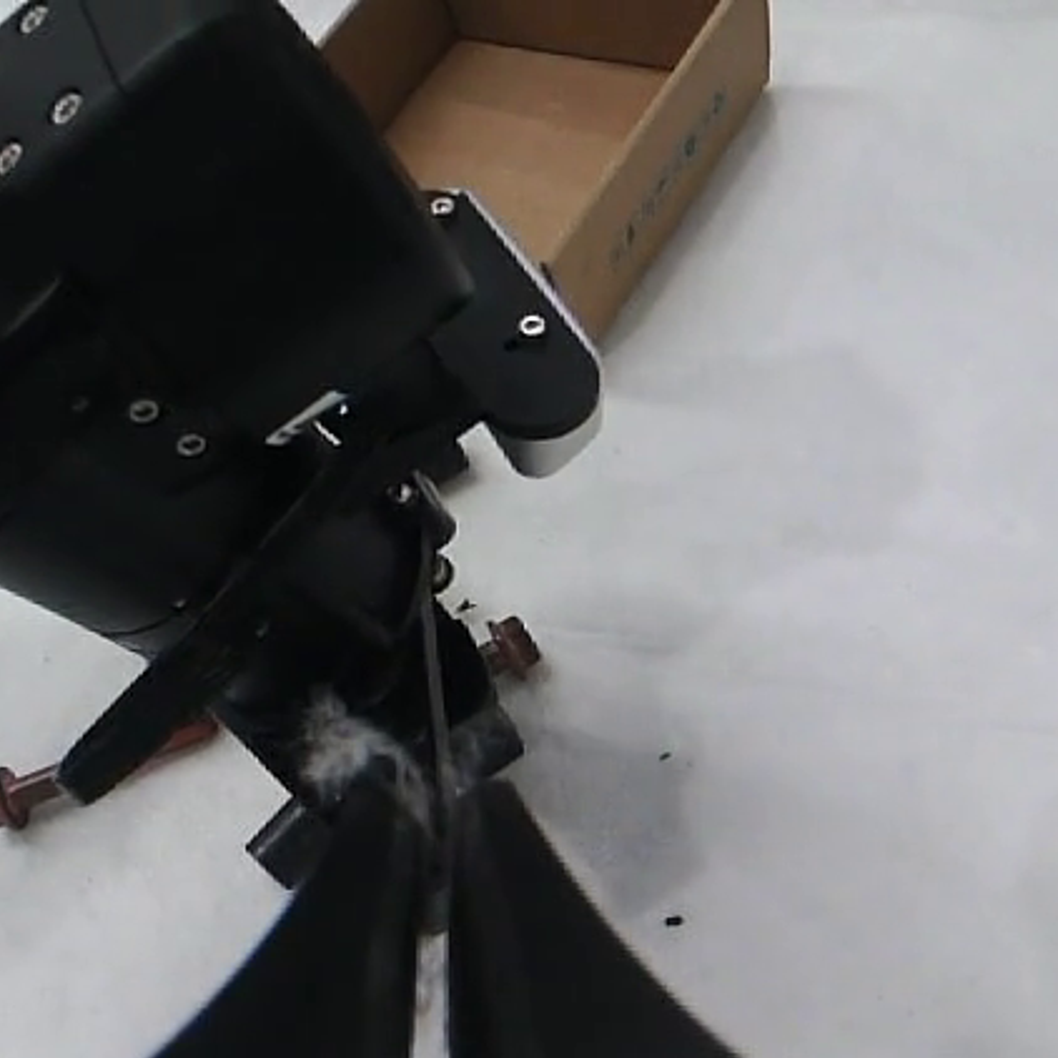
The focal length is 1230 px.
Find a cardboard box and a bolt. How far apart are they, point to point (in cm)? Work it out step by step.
Cardboard box: at (585, 114), depth ≈ 49.9 cm
Bolt: at (512, 653), depth ≈ 36.8 cm
Gap across the image ≈ 21.0 cm
Depth gap = 49.9 − 36.8 = 13.1 cm
Straight-line distance = √(gap across the image² + depth gap²) = √(21.0² + 13.1²) = 24.8 cm
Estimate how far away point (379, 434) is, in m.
0.234
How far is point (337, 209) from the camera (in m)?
0.174
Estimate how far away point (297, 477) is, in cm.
23.2
